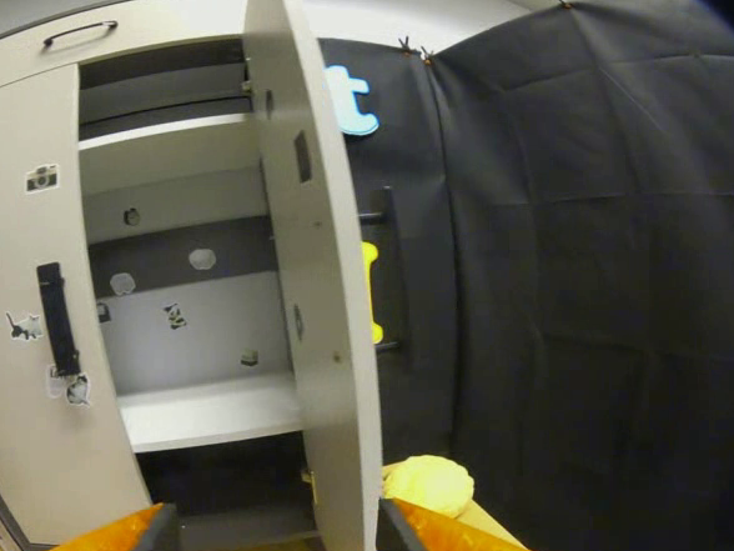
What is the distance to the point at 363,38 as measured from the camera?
1106 millimetres

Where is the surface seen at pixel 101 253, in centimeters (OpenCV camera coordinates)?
(-48.6, -6.4, 62.5)

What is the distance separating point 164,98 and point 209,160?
182mm

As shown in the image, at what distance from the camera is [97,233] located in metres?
0.623

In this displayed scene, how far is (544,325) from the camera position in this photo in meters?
0.973

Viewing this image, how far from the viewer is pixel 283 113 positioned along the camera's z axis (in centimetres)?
30.2

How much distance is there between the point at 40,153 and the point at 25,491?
0.519 metres

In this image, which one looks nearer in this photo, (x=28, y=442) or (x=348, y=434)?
(x=348, y=434)

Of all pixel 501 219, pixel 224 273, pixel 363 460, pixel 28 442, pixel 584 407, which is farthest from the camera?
pixel 501 219

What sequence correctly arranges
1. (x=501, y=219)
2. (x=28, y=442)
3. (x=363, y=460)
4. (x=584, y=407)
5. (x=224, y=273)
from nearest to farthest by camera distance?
(x=363, y=460)
(x=28, y=442)
(x=224, y=273)
(x=584, y=407)
(x=501, y=219)

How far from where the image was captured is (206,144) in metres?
0.545

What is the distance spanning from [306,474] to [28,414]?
0.379 m

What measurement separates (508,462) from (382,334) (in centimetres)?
58.9

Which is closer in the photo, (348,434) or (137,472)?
(348,434)

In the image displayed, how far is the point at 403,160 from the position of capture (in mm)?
1111

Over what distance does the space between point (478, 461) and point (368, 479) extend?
1.050 m

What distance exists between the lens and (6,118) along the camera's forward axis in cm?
31.7

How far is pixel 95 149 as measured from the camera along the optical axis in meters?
0.430

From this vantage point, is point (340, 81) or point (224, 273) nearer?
point (224, 273)

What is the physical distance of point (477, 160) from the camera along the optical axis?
1103mm

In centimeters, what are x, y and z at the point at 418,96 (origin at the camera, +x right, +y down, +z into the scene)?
(19.5, -64.2, 115.3)

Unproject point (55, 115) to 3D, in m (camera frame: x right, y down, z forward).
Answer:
(-0.367, -0.255, 0.354)

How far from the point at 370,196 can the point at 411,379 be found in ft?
1.892
